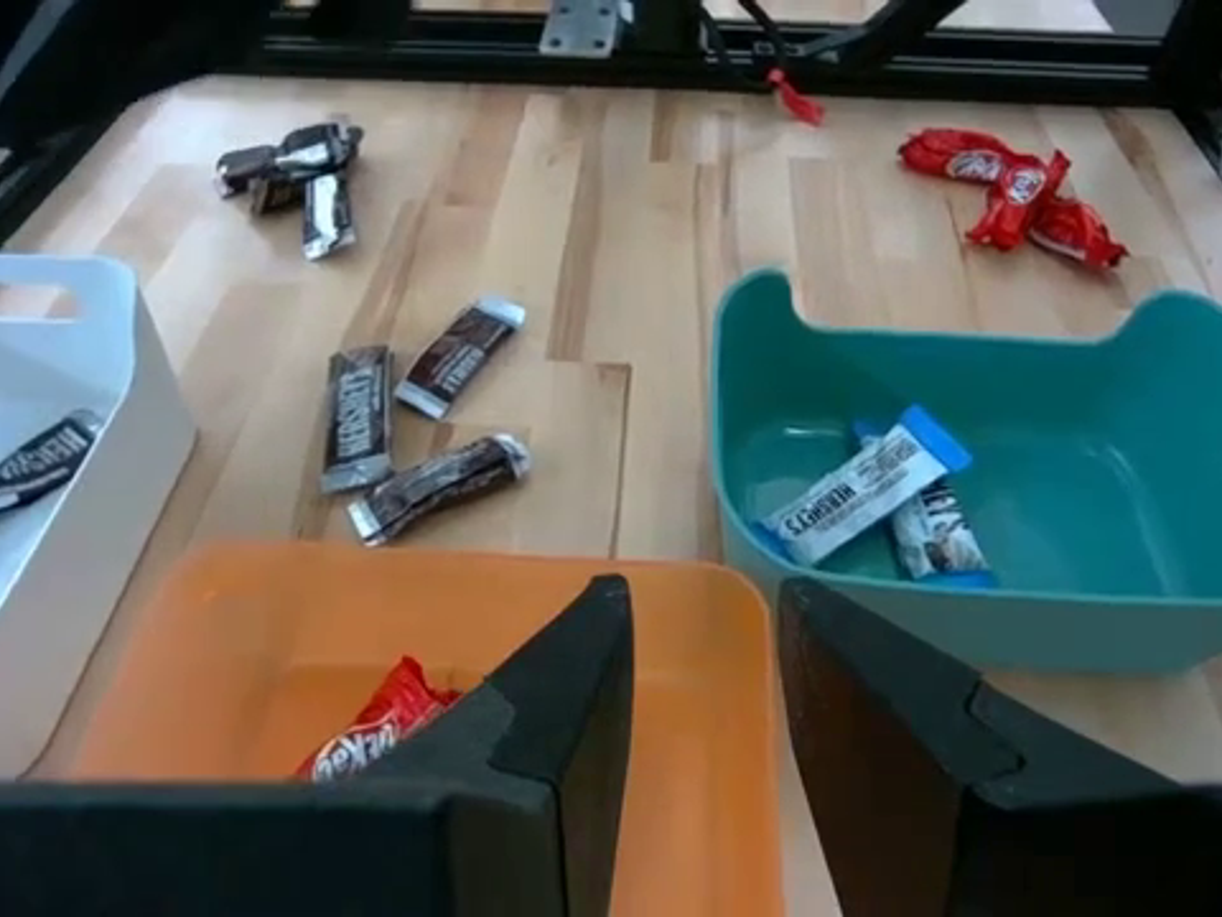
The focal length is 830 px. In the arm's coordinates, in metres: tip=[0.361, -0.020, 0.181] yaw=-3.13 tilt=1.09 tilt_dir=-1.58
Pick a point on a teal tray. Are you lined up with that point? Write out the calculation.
Teal tray: pixel (1154, 561)
Where the gripper would land if lowered vertically: below the image
Gap right in the image ≈ 0.202 m
Gap up in the image ≈ 0.132 m
Image right, in the arm's axes = (cos(yaw), sin(yaw)) = (cos(-3.13), sin(-3.13)) = (-1.000, -0.012)
Image up, in the arm's axes = (-sin(yaw), cos(yaw)) = (0.012, -1.000)
Move = gap right × image right + gap up × image up = 0.202 × (-1.000, -0.012) + 0.132 × (0.012, -1.000) = (-0.200, -0.134) m
New position = tip + move = (0.361, -0.020) + (-0.200, -0.134) = (0.161, -0.154) m
Distance to move = √((-0.200)² + (-0.134)²) = 0.241 m
Lined up (within 0.02 m)? 0.241 ≥ 0.02, so no
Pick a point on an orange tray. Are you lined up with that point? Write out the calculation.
Orange tray: pixel (283, 622)
Where the gripper would land if lowered vertically: below the image
Gap right in the image ≈ -0.129 m
Gap up in the image ≈ 0.094 m
Image right, in the arm's axes = (cos(yaw), sin(yaw)) = (cos(-3.13), sin(-3.13)) = (-1.000, -0.012)
Image up, in the arm's axes = (-sin(yaw), cos(yaw)) = (0.012, -1.000)
Move = gap right × image right + gap up × image up = -0.129 × (-1.000, -0.012) + 0.094 × (0.012, -1.000) = (0.130, -0.092) m
New position = tip + move = (0.361, -0.020) + (0.130, -0.092) = (0.491, -0.112) m
Distance to move = √(0.130² + (-0.092)²) = 0.159 m
Lined up (within 0.02 m)? 0.159 ≥ 0.02, so no
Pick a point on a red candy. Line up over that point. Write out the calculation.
Red candy: pixel (1070, 233)
Where the gripper would land if lowered vertically: below the image
Gap right in the image ≈ 0.235 m
Gap up in the image ≈ 0.339 m
Image right, in the arm's axes = (cos(yaw), sin(yaw)) = (cos(-3.13), sin(-3.13)) = (-1.000, -0.012)
Image up, in the arm's axes = (-sin(yaw), cos(yaw)) = (0.012, -1.000)
Move = gap right × image right + gap up × image up = 0.235 × (-1.000, -0.012) + 0.339 × (0.012, -1.000) = (-0.231, -0.342) m
New position = tip + move = (0.361, -0.020) + (-0.231, -0.342) = (0.130, -0.362) m
Distance to move = √((-0.231)² + (-0.342)²) = 0.413 m
Lined up already (within 0.02 m)? 0.413 ≥ 0.02, so no
